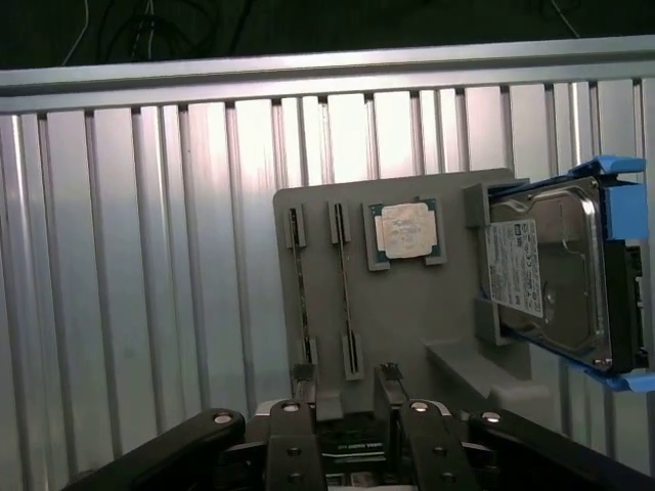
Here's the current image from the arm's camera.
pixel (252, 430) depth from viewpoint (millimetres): 101
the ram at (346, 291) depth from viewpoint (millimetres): 331
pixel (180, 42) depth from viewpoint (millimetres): 1142
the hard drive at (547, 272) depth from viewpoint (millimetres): 238
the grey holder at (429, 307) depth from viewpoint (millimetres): 340
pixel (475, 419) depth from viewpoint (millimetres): 101
